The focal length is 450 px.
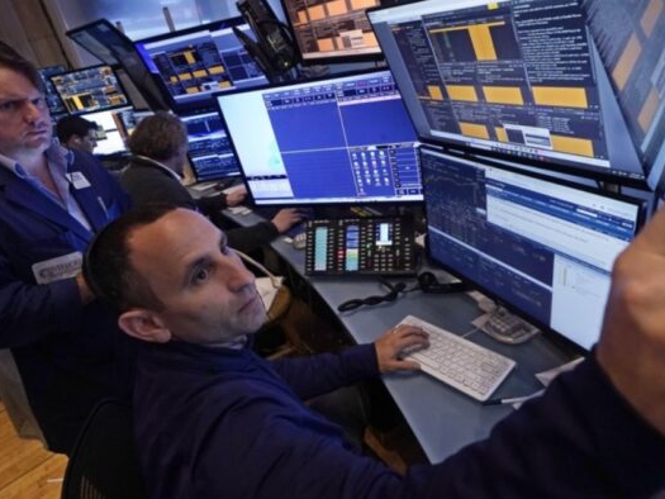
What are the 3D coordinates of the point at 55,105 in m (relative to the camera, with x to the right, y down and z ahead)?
(-2.23, -1.16, 3.77)

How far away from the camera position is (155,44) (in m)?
2.42

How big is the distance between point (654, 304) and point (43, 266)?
152 centimetres

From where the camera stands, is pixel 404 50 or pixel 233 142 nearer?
pixel 404 50

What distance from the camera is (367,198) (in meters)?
1.57

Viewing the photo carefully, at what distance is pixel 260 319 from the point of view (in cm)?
105

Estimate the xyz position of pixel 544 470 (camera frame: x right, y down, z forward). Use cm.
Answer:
(17, 18, 35)

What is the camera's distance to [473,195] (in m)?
1.05

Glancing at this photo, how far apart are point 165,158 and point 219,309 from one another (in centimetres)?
160

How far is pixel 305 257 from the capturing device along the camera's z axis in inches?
62.2

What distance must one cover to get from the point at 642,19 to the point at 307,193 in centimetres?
130

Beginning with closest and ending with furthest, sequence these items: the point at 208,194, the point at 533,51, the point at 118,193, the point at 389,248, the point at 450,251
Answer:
1. the point at 533,51
2. the point at 450,251
3. the point at 389,248
4. the point at 118,193
5. the point at 208,194

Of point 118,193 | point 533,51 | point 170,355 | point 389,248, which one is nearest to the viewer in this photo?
point 533,51

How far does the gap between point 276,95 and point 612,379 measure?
1.47m

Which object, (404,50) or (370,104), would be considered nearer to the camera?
(404,50)

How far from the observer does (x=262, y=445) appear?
67 cm

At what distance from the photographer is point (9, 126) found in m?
1.40

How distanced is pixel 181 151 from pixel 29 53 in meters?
3.77

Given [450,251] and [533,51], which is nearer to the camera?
[533,51]

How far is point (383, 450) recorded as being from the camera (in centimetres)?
177

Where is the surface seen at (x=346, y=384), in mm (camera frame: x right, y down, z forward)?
(38, 355, 1181)

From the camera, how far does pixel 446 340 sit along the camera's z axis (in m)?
1.08

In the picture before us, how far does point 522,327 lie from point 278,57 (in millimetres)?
1387
